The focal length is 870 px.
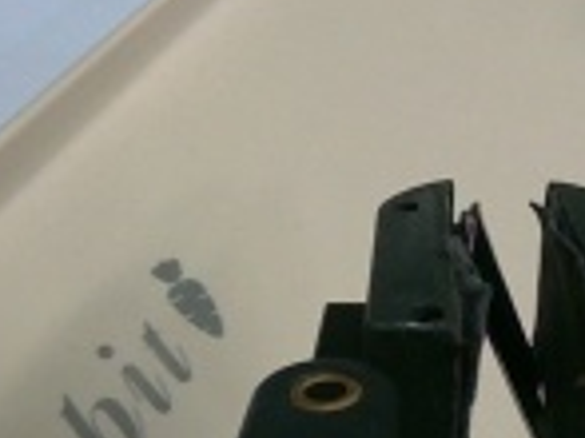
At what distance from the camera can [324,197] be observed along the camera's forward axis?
0.213m

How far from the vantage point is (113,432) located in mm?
163

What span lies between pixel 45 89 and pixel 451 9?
133 millimetres

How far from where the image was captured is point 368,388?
72 millimetres

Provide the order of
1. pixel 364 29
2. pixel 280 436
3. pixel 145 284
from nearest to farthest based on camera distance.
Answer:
1. pixel 280 436
2. pixel 145 284
3. pixel 364 29

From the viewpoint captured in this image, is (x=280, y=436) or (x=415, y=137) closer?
(x=280, y=436)

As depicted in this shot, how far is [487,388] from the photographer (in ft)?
0.643

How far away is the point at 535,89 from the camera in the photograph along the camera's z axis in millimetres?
268

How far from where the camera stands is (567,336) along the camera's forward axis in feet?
0.292

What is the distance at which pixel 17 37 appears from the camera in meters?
0.213

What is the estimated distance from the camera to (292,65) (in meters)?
0.235

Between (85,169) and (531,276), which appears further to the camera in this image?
(531,276)

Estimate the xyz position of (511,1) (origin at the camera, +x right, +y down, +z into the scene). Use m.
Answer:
(0.076, -0.075, 0.292)

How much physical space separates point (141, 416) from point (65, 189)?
52 mm

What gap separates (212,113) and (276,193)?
0.026m

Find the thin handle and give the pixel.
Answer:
(507,320)

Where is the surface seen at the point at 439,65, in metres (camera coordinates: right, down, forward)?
(0.045, -0.046, 0.258)

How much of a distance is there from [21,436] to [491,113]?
15.9 cm
